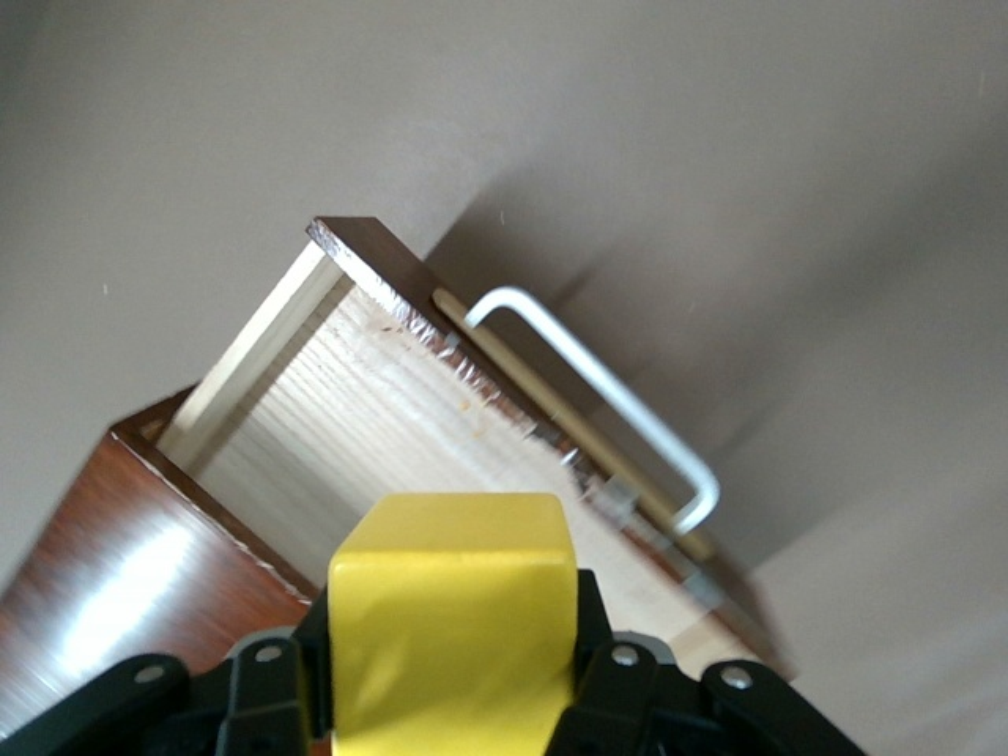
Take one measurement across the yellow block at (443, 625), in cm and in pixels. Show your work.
True span ≈ 4.8 cm
Opposite edges: (331, 625), (575, 625)
Apparent span = 575 - 331 = 244 px
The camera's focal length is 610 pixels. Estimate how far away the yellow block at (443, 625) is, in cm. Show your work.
Depth = focal length * true span / apparent span = 610 * 4.8 / 244 = 12.0 cm
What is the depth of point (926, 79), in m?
0.369
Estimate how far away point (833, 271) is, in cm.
41.2
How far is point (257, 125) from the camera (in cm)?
45.5
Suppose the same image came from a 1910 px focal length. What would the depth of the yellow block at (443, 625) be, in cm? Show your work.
Depth = focal length * true span / apparent span = 1910 * 4.8 / 244 = 37.6 cm
